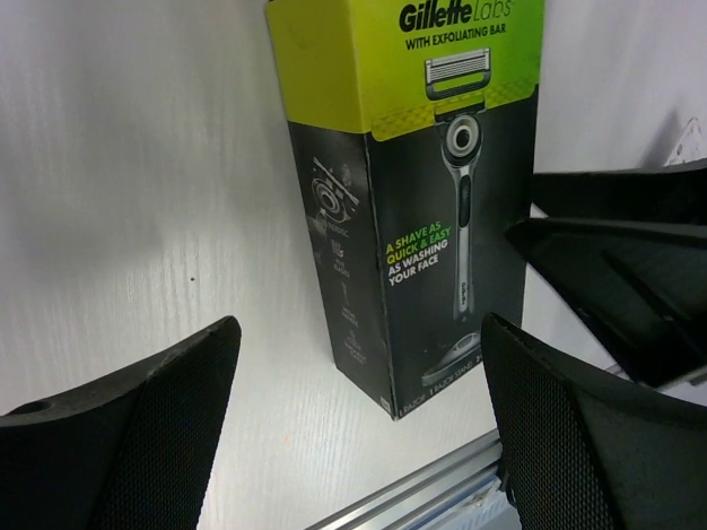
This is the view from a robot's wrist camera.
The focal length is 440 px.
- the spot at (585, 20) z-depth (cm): 27.9
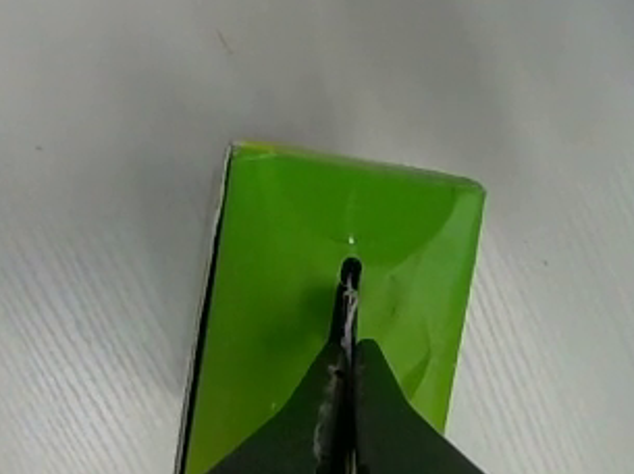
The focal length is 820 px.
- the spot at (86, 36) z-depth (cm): 33.0
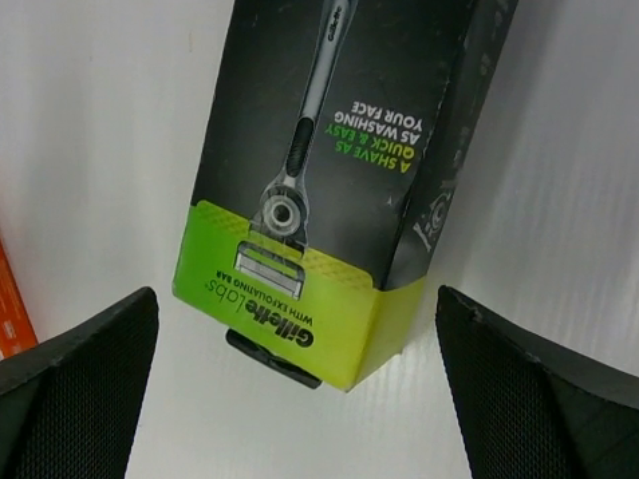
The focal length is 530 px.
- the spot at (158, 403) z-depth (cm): 32.9
